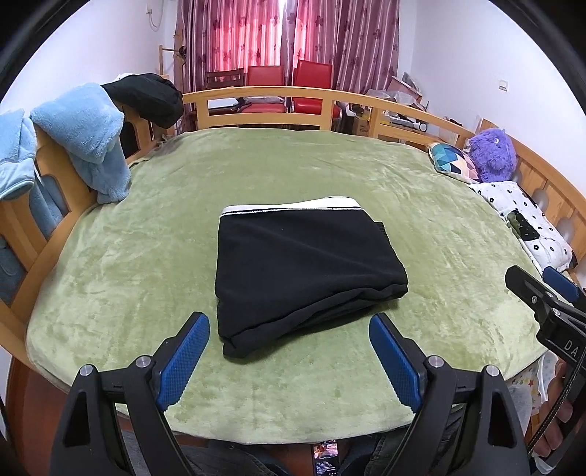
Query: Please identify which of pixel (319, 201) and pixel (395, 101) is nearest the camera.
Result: pixel (319, 201)
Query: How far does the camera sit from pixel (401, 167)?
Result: 85.5 cm
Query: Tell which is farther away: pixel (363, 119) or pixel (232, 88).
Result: pixel (363, 119)
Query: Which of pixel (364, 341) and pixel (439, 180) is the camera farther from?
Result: pixel (439, 180)
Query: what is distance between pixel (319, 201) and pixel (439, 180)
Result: 75.9 cm
